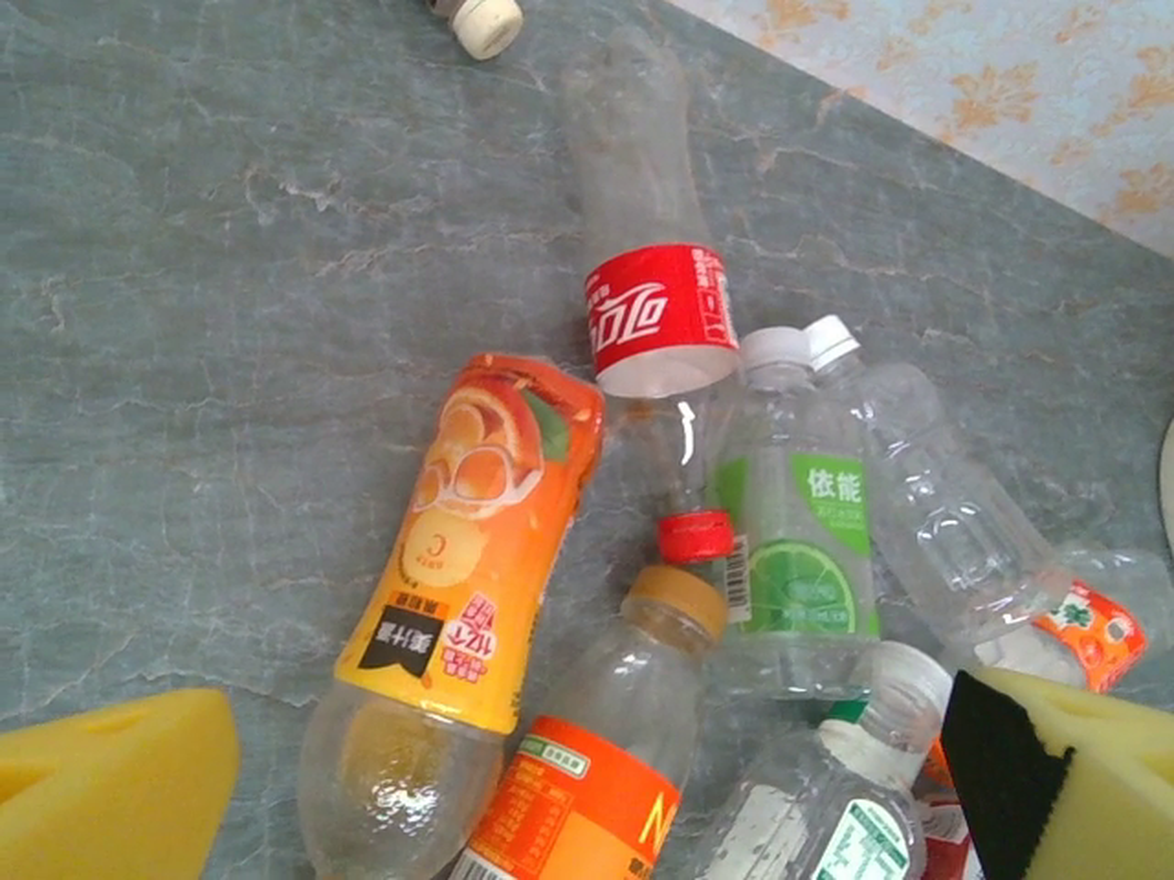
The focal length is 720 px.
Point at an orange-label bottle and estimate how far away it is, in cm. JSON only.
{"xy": [487, 550], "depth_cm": 23.3}
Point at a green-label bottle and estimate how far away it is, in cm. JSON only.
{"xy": [802, 550], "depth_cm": 28.1}
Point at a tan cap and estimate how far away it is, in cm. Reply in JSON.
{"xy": [679, 600], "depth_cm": 27.2}
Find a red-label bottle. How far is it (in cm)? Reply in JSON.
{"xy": [657, 321], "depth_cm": 28.6}
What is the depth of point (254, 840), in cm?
24.0
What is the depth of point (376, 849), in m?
0.206
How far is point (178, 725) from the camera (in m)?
0.084
